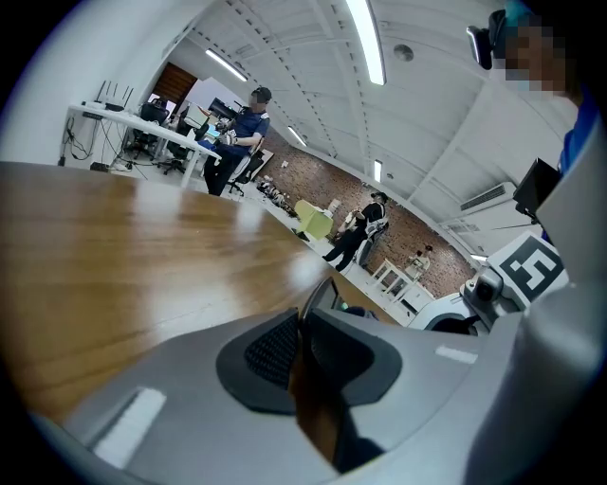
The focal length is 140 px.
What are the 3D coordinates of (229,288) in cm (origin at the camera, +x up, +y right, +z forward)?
(-5.3, -8.1, 14.1)

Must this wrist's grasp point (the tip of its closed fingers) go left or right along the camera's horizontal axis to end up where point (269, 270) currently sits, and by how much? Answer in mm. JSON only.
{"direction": "left", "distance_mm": 60}

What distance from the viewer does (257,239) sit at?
277 mm

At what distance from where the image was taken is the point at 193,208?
0.217 m

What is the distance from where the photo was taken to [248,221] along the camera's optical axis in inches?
12.76

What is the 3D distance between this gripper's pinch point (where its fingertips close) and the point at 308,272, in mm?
178

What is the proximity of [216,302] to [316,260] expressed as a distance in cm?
27.6

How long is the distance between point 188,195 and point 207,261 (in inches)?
7.49

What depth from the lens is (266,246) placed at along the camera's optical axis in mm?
271

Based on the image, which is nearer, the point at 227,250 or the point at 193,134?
the point at 227,250

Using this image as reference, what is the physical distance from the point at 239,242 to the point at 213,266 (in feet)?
0.263

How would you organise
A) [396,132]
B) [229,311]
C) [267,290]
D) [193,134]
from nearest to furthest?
1. [229,311]
2. [267,290]
3. [193,134]
4. [396,132]

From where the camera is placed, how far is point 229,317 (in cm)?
11.3

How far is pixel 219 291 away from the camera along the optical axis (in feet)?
0.425

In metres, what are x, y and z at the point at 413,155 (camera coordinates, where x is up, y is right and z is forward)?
(1.801, 2.351, 2.328)

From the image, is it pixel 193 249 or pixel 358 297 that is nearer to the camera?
pixel 193 249

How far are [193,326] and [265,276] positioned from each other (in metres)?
0.117

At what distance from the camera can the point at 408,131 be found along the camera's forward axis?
1864 millimetres

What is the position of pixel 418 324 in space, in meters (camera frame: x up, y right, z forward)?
(-0.086, 0.118, 0.110)

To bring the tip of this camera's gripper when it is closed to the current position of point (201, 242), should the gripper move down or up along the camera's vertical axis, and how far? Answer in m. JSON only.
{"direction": "up", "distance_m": 0.050}

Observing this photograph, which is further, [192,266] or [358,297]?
[358,297]

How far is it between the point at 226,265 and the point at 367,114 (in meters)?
3.435

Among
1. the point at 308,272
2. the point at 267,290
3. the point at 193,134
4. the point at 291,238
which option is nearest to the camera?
the point at 267,290

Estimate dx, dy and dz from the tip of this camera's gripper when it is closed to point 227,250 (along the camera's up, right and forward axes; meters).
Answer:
(0.038, -0.117, 0.080)

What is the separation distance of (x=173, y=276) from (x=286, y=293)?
0.456ft

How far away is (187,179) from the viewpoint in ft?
3.573

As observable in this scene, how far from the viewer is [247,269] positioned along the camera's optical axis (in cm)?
18.5
